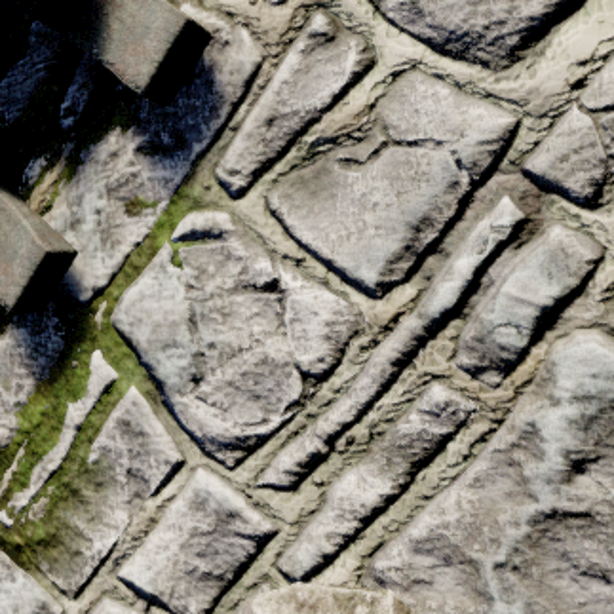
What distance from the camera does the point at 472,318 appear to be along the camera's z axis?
202 centimetres

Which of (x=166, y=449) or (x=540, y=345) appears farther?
(x=166, y=449)

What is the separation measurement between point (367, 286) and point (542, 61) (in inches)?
33.5

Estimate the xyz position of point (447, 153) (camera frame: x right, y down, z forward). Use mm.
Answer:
(426, -495, 1970)

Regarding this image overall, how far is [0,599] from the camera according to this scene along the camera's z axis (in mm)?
2635

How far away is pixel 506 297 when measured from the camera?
6.52ft

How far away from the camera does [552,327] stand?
1968 mm

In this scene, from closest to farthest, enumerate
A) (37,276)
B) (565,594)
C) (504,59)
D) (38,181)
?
(504,59) → (565,594) → (37,276) → (38,181)

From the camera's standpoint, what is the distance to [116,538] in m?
2.45

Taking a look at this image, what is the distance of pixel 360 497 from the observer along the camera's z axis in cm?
218

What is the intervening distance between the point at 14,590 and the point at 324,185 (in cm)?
218

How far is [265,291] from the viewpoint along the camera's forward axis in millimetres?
2172

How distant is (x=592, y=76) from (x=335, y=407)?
128 centimetres

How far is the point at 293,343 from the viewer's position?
7.12ft

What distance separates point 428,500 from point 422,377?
0.40 m

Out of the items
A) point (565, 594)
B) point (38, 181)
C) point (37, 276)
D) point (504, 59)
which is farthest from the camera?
point (38, 181)

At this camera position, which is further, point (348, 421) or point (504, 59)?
point (348, 421)

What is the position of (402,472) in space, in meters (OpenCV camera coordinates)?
(0.29, 0.52, 2.13)

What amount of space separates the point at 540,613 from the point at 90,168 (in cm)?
213

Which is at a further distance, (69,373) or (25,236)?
(69,373)

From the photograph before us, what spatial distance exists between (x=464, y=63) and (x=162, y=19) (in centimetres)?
101

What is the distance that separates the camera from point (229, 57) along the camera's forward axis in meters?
2.10

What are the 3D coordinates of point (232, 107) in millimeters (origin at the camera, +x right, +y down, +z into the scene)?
(-275, -725, 2116)
